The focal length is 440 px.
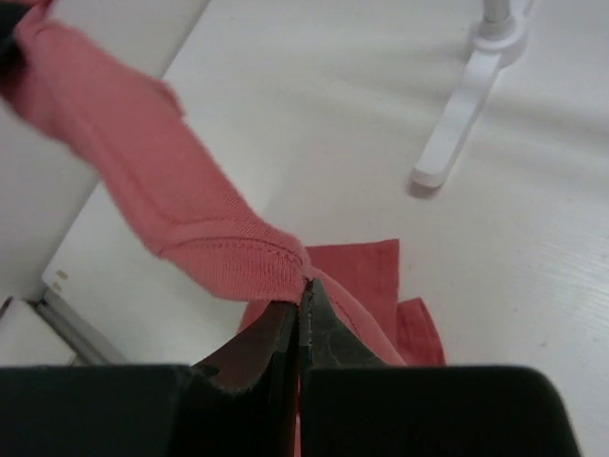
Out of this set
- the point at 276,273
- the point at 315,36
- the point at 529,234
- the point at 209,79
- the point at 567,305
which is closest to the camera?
the point at 276,273

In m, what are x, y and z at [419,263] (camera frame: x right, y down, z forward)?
(0.112, 0.034, 0.421)

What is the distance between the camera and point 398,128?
0.48 meters

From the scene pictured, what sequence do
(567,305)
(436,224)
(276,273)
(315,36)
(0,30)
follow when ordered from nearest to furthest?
(276,273)
(0,30)
(567,305)
(436,224)
(315,36)

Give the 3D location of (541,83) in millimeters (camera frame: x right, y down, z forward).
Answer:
(237, -145, 425)

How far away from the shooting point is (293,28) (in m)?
0.62

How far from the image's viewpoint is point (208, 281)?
0.14m

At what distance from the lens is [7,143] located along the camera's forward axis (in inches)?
23.47

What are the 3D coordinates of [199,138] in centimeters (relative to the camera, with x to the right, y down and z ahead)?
(-14.9, -12.9, 62.8)

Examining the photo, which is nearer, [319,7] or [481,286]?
[481,286]

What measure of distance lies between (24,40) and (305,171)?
32.6cm

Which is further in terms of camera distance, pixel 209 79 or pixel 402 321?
pixel 209 79

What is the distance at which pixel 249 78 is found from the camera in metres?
0.62

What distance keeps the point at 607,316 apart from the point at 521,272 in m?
0.07

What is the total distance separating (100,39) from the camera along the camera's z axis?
0.64 meters

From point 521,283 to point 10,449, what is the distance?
404 millimetres

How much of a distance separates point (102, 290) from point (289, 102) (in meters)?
0.36

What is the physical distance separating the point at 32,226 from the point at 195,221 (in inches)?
24.75

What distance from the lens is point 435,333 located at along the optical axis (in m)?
0.39

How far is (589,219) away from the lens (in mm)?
365

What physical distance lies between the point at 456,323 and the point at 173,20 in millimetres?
633

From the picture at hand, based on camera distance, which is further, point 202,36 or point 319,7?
point 202,36

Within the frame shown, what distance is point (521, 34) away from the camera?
42.1 centimetres
